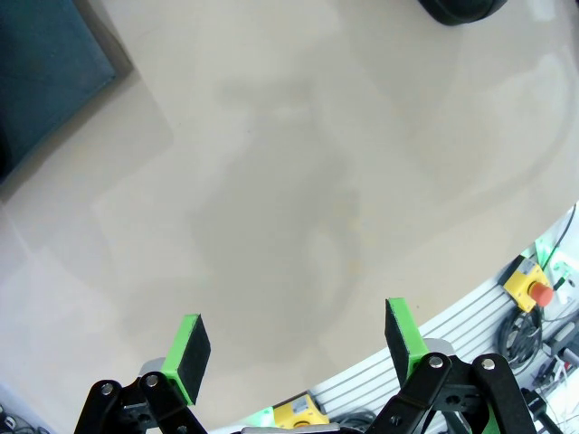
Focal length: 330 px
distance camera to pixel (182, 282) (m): 0.32
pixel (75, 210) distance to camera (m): 0.28
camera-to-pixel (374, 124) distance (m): 0.30
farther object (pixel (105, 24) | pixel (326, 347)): pixel (326, 347)
